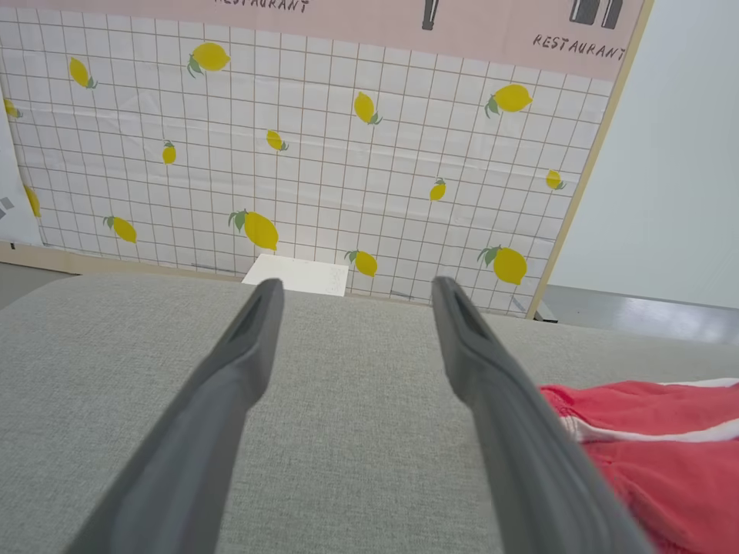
distance the lemon-patterned wall panel seen at (312, 153) and the surface at (522, 103) -> About 42.1 cm
distance the surface at (665, 366) and the surface at (165, 307) -> About 46.3 cm
distance the surface at (60, 505) and the surface at (240, 278) -> About 77.6 cm
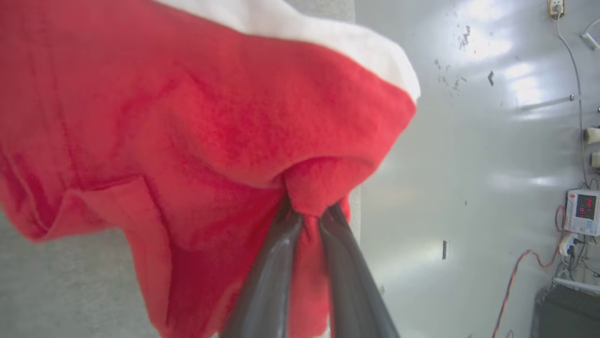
distance the surface at (51, 320) and the surface at (49, 314) -> About 0.4 cm
